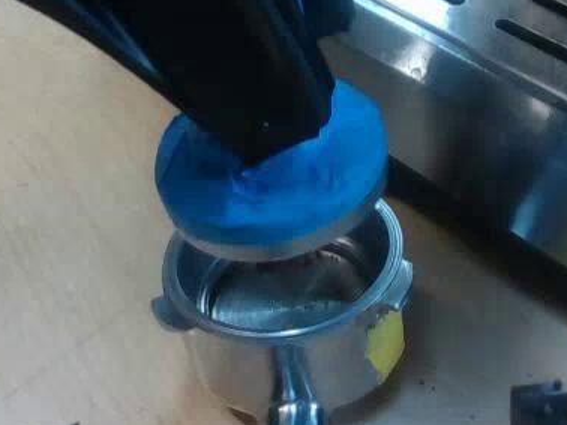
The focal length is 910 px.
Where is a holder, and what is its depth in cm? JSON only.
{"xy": [239, 343], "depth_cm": 20.7}
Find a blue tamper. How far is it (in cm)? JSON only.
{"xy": [269, 185], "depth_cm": 18.5}
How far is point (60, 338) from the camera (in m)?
0.264
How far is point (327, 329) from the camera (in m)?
0.205
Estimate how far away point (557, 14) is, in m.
0.250
